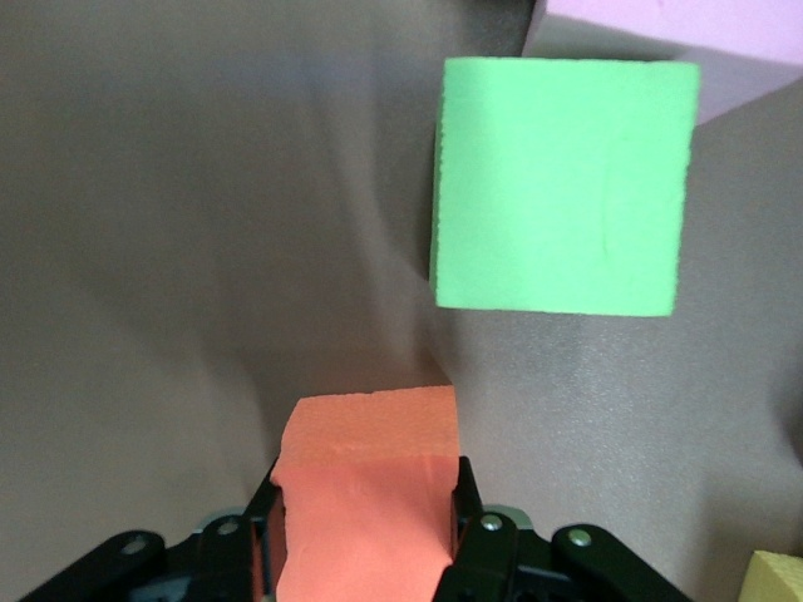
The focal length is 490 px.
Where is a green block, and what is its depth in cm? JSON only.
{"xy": [562, 186], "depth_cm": 11.6}
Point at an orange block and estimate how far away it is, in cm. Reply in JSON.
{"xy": [366, 489], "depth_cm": 13.1}
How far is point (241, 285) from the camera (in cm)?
18.4
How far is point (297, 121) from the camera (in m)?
0.176
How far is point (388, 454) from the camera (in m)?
0.132
